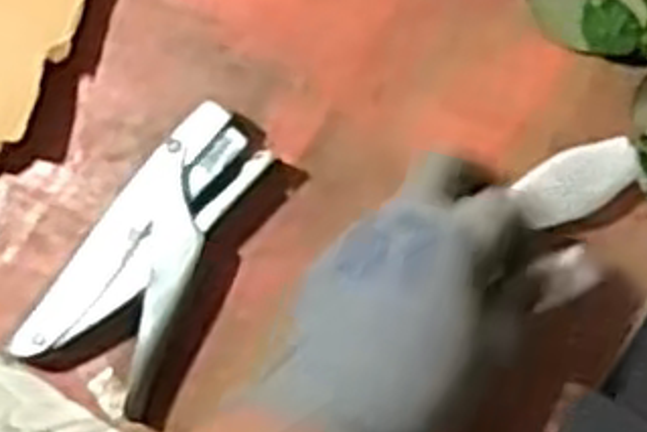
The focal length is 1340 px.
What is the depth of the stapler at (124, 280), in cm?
65.0
